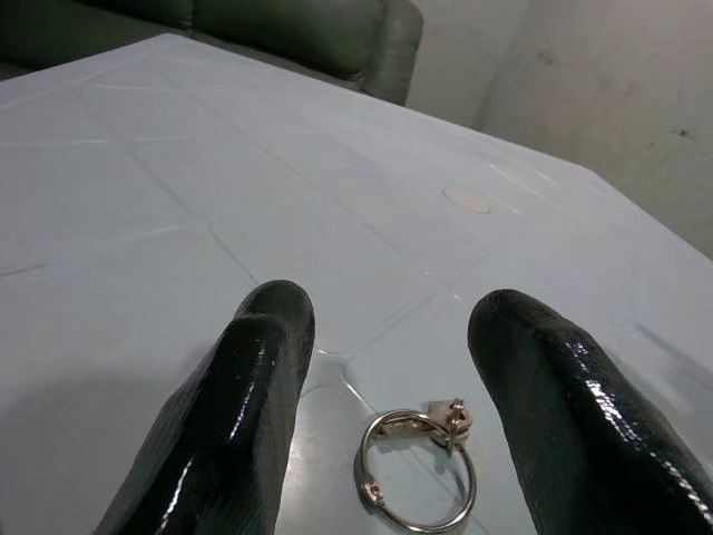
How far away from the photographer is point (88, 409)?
5.38 inches

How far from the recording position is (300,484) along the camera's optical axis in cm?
13.8

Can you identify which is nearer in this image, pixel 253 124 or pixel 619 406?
pixel 619 406

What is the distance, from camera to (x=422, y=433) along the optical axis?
169 mm

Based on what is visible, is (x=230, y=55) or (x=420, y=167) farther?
(x=230, y=55)

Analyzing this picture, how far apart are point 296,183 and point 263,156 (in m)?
0.049

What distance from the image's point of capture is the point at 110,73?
1.395 ft

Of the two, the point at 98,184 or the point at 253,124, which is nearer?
the point at 98,184

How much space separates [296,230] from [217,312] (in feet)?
0.324

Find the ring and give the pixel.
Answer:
(413, 484)

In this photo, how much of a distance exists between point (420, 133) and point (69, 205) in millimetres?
516

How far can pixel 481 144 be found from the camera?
2.422ft

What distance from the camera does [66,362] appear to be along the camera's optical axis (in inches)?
5.81

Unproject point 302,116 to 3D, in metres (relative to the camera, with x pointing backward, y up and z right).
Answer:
(-0.515, 0.176, -0.069)

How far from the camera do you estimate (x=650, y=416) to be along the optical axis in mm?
63

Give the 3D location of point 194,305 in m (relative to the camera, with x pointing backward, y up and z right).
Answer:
(-0.191, -0.015, -0.072)

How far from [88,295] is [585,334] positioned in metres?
0.176

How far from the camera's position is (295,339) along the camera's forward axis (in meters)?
0.087
